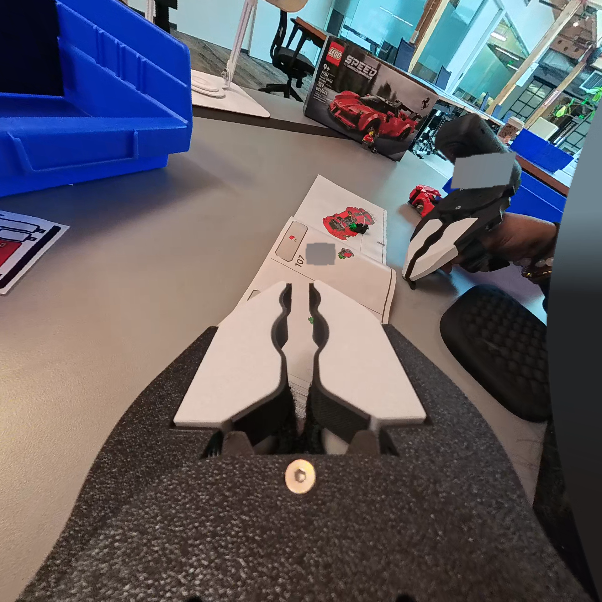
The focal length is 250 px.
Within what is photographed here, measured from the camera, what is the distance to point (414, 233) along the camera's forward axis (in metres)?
0.331

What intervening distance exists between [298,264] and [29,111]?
0.286 meters

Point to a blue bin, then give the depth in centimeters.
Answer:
(91,107), 26.3 centimeters

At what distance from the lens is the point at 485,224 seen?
0.863 ft

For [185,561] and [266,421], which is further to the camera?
[266,421]

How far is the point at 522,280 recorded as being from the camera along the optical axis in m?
0.450

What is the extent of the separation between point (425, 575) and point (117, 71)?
0.376m

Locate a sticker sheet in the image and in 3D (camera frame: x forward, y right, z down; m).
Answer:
(23, 247), at (0.161, -0.177, -0.034)

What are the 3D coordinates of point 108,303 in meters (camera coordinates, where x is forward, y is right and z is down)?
(0.159, -0.121, 0.001)

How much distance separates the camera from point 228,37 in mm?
3717

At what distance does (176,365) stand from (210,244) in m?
0.166

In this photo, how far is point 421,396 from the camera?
6.9 centimetres

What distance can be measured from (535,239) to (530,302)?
0.161 meters

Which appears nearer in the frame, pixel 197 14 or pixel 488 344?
pixel 488 344

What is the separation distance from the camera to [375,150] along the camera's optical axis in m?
0.619

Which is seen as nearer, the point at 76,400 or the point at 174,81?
the point at 76,400

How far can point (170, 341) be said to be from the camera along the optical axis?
0.519 ft

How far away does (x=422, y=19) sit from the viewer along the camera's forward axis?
3.364m

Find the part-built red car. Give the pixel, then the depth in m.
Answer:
(421, 197), 0.452 m

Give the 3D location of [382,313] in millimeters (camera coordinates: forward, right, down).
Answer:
(237, 76, 12)
